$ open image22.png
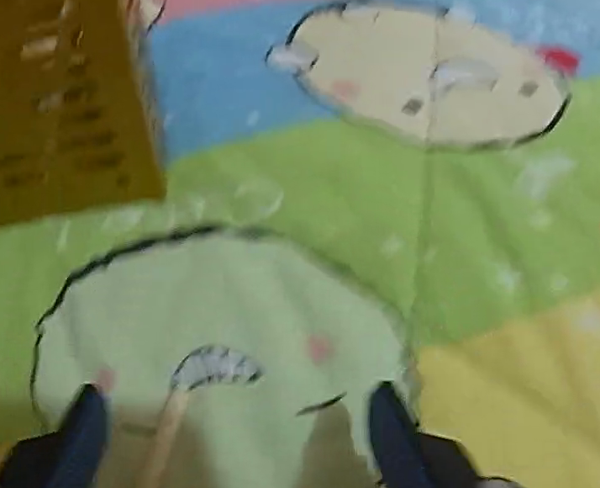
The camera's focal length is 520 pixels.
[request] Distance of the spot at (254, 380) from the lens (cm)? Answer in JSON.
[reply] {"estimate_cm": 14.7}
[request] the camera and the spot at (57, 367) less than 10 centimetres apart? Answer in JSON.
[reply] {"estimate": false}
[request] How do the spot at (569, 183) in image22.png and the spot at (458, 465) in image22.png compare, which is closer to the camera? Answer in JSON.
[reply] {"estimate": "spot at (458, 465) in image22.png"}
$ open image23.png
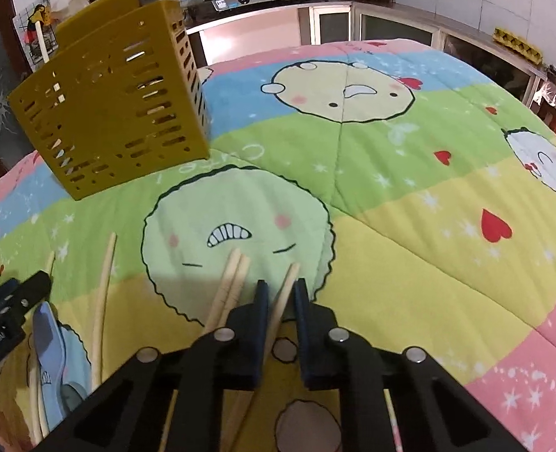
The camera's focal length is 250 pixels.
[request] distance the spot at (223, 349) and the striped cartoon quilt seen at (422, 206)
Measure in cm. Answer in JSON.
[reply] {"estimate_cm": 13.3}
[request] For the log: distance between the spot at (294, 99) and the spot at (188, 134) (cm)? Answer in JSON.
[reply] {"estimate_cm": 10.8}
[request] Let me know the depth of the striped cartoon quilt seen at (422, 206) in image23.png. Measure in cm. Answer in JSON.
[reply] {"estimate_cm": 13.7}
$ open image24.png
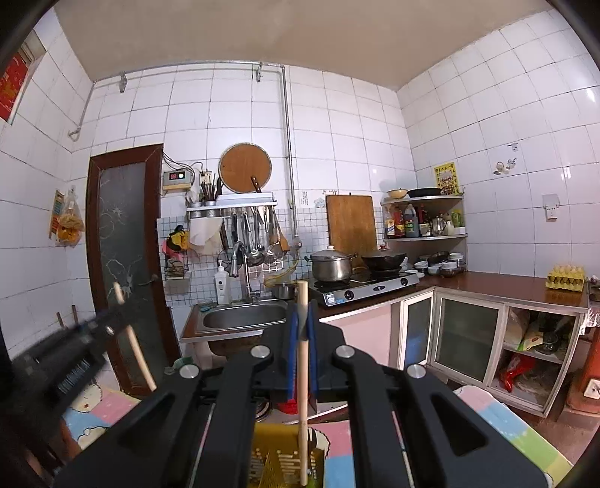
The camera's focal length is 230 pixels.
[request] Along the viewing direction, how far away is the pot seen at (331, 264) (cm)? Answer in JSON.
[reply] {"estimate_cm": 131.1}
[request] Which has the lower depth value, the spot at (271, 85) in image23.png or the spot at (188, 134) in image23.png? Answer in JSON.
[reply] {"estimate": "spot at (188, 134) in image23.png"}
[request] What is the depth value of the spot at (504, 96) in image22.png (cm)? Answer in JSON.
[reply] {"estimate_cm": 23.5}
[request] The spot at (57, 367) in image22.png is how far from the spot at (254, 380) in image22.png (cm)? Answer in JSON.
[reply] {"estimate_cm": 6.3}
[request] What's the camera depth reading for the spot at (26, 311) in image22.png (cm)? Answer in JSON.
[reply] {"estimate_cm": 16.1}
